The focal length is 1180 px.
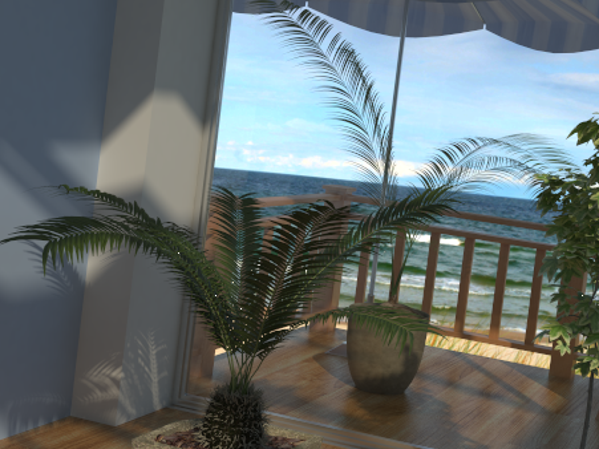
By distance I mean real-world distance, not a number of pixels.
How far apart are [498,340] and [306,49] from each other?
4.42 feet

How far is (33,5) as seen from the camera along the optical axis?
402 centimetres

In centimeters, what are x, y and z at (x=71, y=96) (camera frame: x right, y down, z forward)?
(-81, -46, 429)

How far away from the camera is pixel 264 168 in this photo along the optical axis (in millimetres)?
4704

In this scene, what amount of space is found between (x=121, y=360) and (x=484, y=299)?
54.0 inches

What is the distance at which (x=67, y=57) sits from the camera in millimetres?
4233

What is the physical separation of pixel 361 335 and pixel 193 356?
0.75 meters

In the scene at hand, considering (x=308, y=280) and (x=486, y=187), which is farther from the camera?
(x=486, y=187)

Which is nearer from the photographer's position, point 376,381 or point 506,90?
point 506,90

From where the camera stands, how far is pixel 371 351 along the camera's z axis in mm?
4556

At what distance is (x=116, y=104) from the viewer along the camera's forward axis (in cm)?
448

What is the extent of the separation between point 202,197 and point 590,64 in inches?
64.8

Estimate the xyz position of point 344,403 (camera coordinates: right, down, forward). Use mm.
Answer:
(178, 689, 4613)

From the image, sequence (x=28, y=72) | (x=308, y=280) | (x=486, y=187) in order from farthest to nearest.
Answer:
1. (x=486, y=187)
2. (x=28, y=72)
3. (x=308, y=280)

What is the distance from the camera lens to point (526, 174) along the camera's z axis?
14.0 feet

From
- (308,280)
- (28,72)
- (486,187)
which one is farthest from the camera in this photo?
(486,187)

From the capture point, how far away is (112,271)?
178 inches

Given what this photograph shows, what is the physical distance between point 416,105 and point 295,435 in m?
1.35

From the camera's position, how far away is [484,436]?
439 centimetres

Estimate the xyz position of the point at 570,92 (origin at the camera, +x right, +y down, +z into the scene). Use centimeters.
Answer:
(98, -48, 418)

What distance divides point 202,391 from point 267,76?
4.27ft

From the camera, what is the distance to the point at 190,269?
12.3 ft
